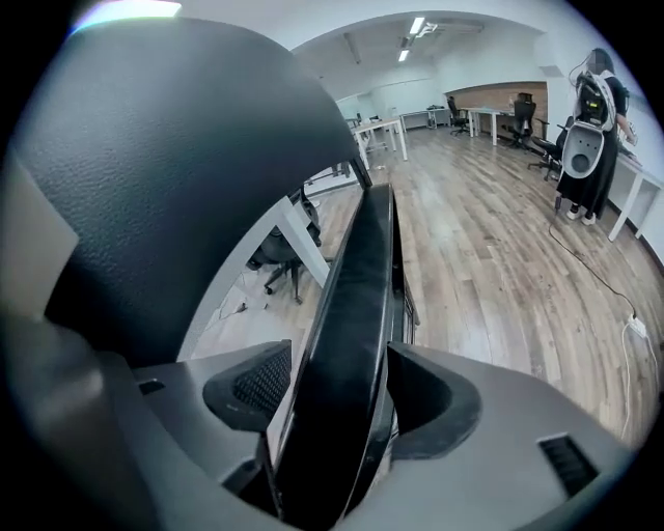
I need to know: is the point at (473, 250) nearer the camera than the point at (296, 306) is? yes
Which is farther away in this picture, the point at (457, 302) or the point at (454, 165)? point at (454, 165)
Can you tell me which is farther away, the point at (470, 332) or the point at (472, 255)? point at (472, 255)
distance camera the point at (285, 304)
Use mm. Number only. 1283
